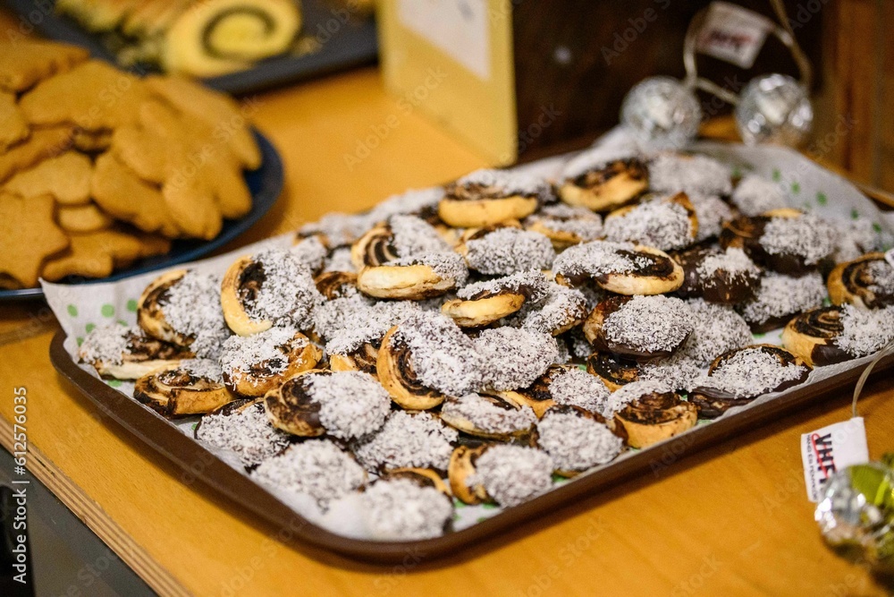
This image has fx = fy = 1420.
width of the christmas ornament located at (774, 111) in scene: 39 mm
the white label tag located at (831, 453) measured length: 33 mm
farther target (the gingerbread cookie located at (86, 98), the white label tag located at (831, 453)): The gingerbread cookie
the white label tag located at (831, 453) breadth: 20 mm
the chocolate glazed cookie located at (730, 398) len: 45 mm
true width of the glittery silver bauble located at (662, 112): 40 mm
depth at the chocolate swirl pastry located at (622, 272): 582 mm
